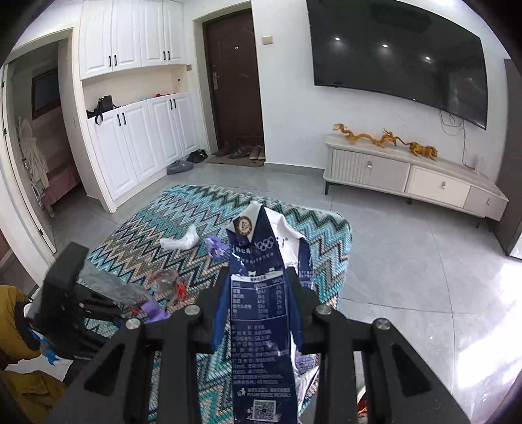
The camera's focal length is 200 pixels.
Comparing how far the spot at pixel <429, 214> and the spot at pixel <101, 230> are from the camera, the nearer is the spot at pixel <429, 214>.
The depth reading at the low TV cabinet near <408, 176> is 110.0 centimetres.
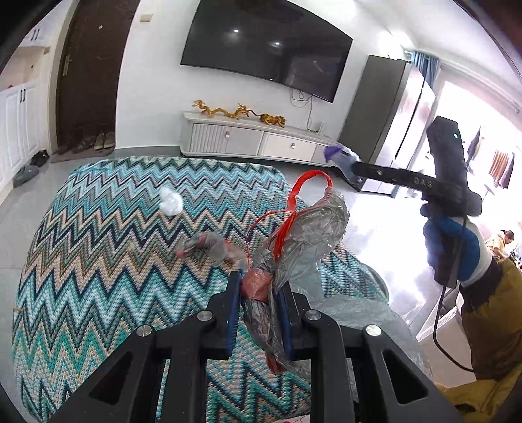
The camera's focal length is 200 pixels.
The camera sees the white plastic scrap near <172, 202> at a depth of 31.5 centimetres.
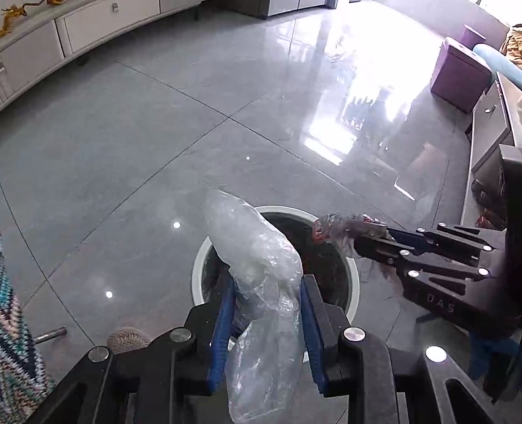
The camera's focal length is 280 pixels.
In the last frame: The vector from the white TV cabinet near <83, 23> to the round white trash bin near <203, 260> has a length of 132.9 centimetres.
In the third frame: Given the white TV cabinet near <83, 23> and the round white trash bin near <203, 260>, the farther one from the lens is the white TV cabinet.
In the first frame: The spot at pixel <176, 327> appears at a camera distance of 6.6 centimetres.
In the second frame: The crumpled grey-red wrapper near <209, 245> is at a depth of 28.6 centimetres.
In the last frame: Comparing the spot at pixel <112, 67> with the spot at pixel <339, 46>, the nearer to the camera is the spot at pixel <112, 67>.
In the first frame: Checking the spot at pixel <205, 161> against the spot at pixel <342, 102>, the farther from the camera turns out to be the spot at pixel <205, 161>.
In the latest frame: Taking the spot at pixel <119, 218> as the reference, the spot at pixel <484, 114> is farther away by 16.0 centimetres.
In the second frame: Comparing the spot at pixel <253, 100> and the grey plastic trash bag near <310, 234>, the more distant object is the spot at pixel <253, 100>.
